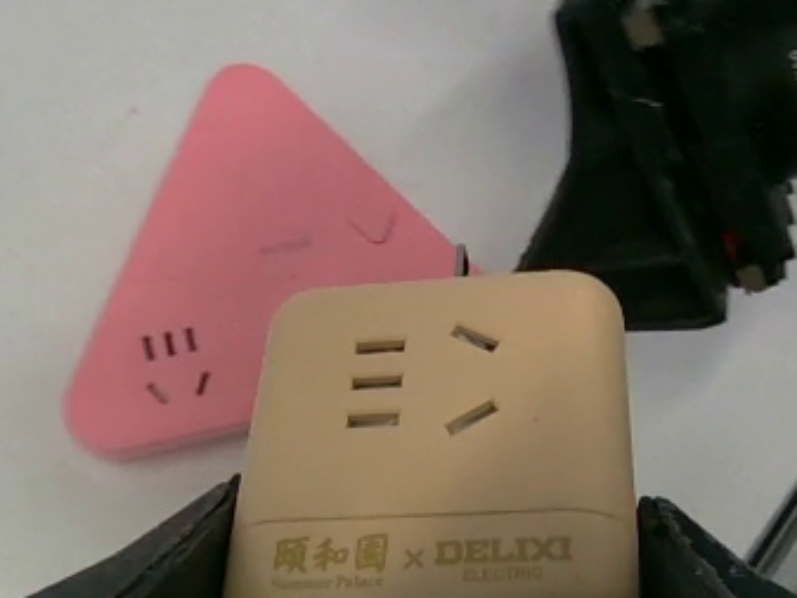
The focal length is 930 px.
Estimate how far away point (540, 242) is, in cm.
28.4
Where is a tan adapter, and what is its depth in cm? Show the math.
Pixel: (433, 563)
Edges: (237, 498), (634, 498)
Apparent span = 634 - 237 = 397 px
Actual span ≈ 5.5 cm
Distance from the camera = focal length * actual span / apparent span = 930 * 5.5 / 397 = 12.9 cm
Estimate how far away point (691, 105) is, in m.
0.233
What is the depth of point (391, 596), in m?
0.117
